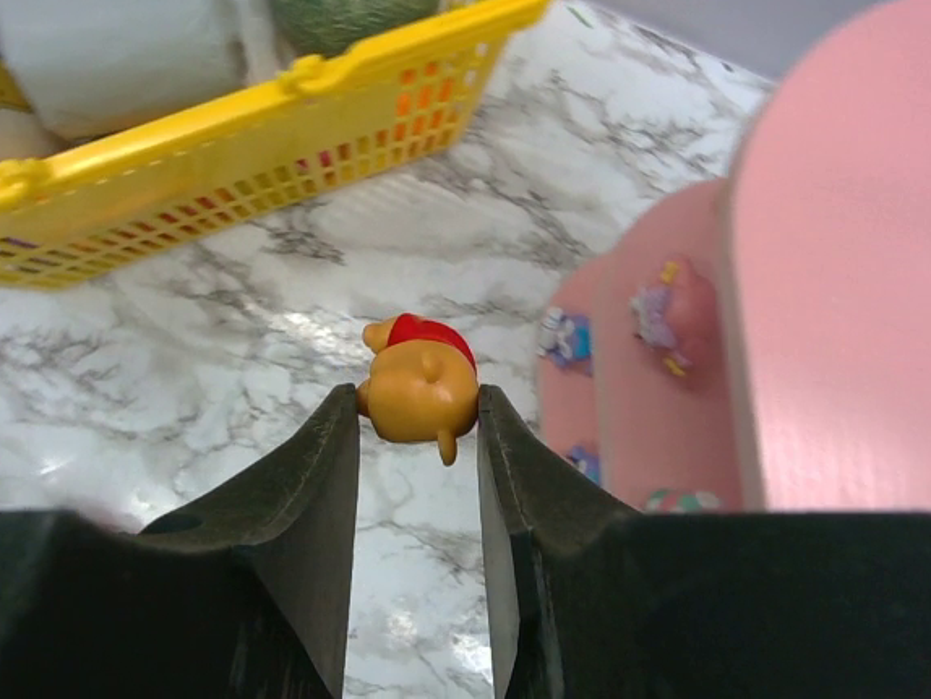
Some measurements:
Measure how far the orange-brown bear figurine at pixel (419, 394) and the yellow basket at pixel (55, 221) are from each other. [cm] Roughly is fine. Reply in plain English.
Approximately 35 centimeters.

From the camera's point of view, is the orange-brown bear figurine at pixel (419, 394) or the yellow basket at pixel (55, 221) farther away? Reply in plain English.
The yellow basket.

